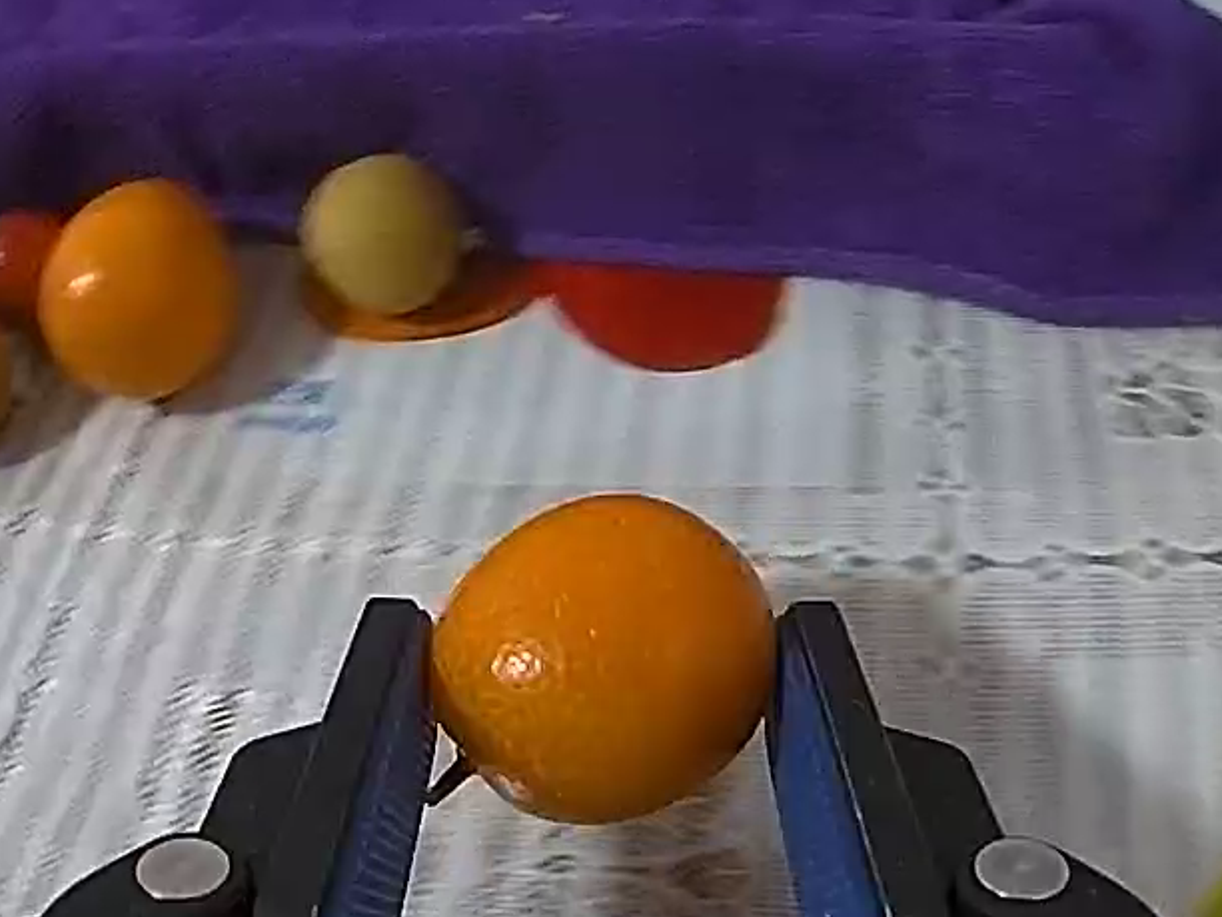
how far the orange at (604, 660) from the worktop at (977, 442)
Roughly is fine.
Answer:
approx. 0.08 m
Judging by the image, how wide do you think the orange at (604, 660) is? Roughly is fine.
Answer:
approx. 0.03 m
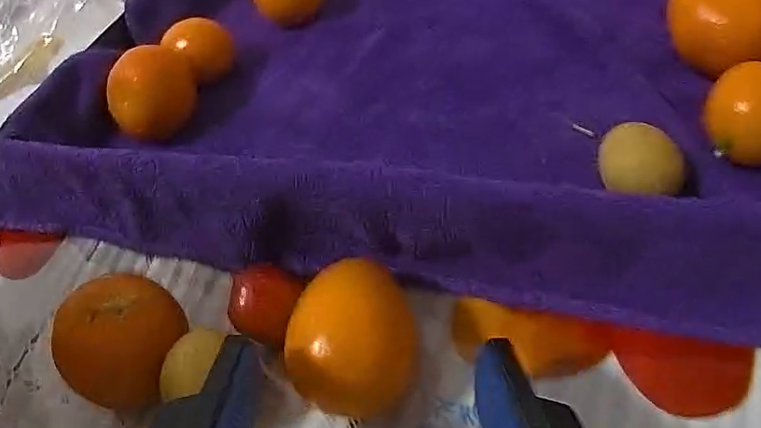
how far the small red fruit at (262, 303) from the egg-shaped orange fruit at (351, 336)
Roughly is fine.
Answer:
approx. 0.03 m
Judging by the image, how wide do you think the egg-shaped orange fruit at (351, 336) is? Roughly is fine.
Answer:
approx. 0.03 m
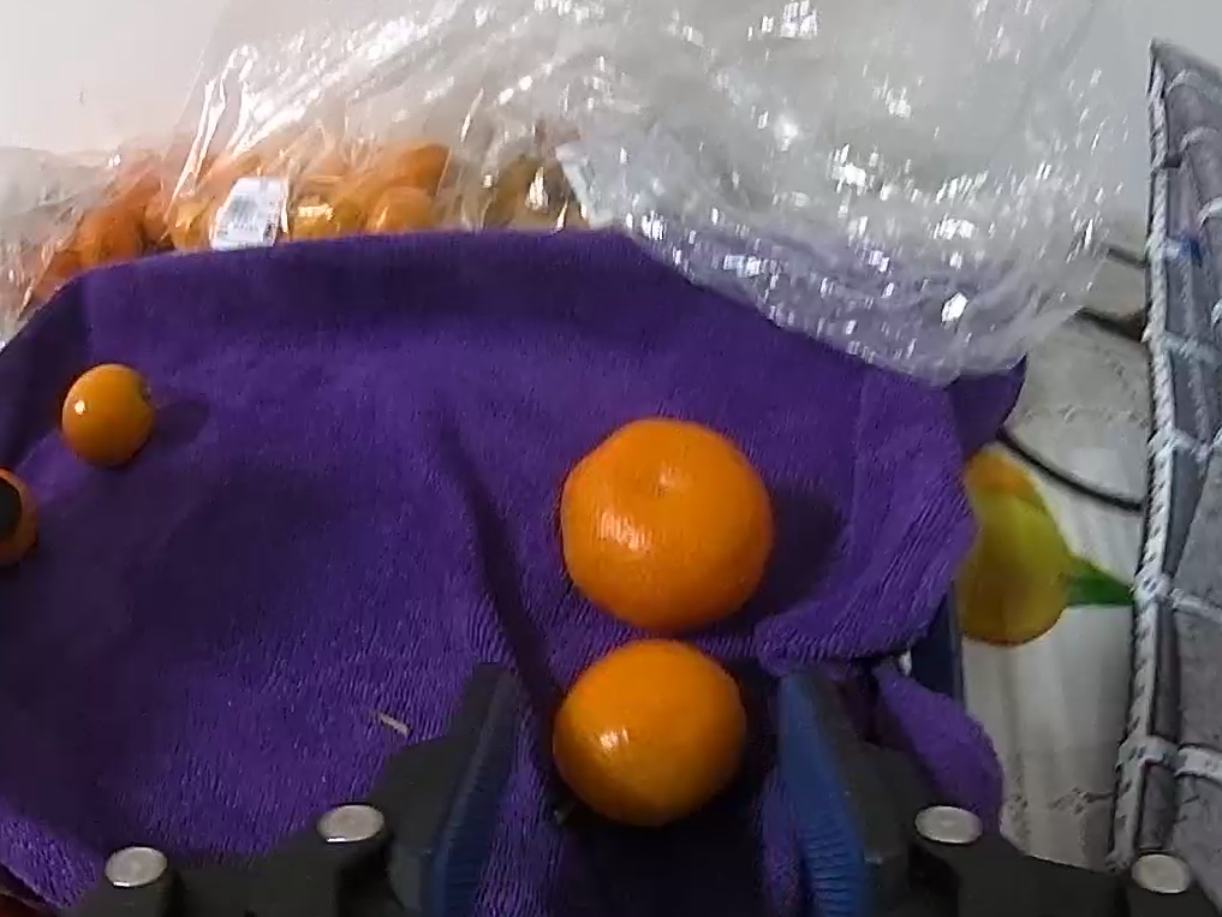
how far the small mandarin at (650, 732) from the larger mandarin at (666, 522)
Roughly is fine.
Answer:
approx. 0.04 m
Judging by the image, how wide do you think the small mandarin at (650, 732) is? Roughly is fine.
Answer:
approx. 0.03 m
